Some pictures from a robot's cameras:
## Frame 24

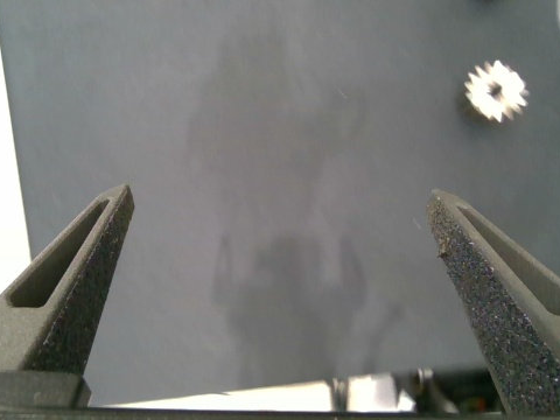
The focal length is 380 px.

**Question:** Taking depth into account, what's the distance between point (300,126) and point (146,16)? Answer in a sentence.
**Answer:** It's about 18.5 cm.

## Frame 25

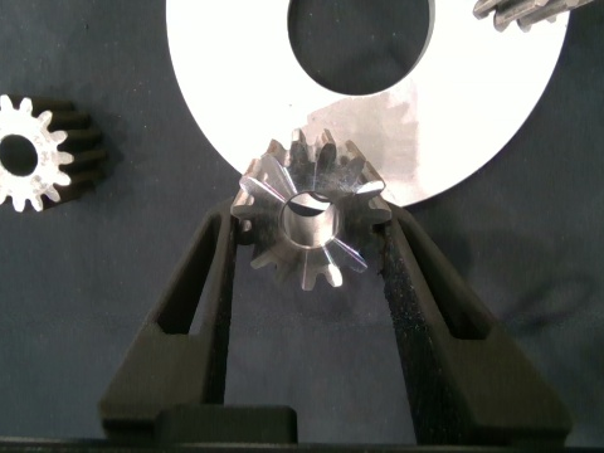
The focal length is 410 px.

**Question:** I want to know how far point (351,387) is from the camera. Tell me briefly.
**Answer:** 19.4 cm from the camera.

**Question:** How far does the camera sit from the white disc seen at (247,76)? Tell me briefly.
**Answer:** Looks like 15.1 cm.

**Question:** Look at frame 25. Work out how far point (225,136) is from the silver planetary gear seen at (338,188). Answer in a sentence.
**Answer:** They're about 6.6 cm apart.

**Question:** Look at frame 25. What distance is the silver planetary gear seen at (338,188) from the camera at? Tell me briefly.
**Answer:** Close to 11.0 cm.

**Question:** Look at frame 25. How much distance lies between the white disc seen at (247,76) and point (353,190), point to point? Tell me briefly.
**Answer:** Around 7.1 cm, point to point.

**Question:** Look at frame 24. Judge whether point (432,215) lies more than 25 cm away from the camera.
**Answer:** No.

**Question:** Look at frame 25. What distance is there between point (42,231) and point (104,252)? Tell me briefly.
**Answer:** About 2.9 cm apart.

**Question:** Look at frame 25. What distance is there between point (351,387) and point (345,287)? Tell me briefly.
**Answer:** Roughly 5.1 cm.

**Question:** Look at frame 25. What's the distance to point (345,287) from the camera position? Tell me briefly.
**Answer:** About 18.1 cm from the camera.

